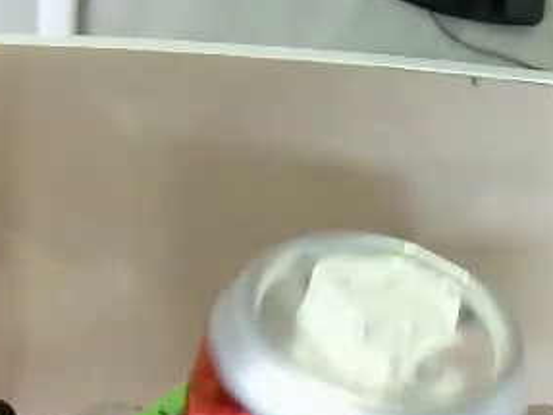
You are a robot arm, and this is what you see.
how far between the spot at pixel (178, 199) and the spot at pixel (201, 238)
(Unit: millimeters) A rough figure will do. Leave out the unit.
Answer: 10
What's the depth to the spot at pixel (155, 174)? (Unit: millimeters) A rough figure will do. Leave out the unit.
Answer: 145
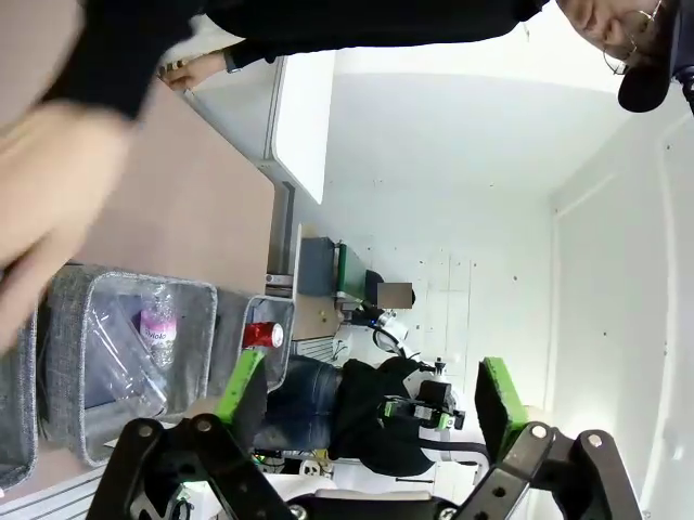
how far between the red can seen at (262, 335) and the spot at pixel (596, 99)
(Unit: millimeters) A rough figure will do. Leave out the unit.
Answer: 2242
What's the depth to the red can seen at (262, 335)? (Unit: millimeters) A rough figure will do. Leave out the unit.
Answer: 801
